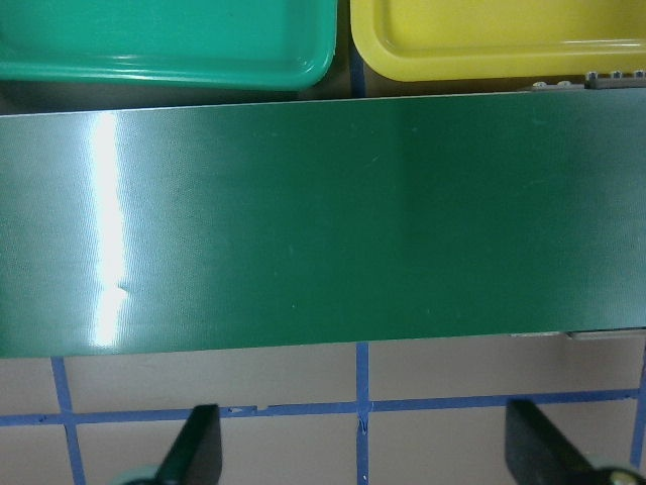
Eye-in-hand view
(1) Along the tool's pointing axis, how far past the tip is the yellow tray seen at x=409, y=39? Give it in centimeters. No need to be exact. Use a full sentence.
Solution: To be level with the yellow tray seen at x=409, y=39, the gripper must still advance 18cm.
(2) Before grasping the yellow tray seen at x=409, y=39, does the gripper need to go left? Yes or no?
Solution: No.
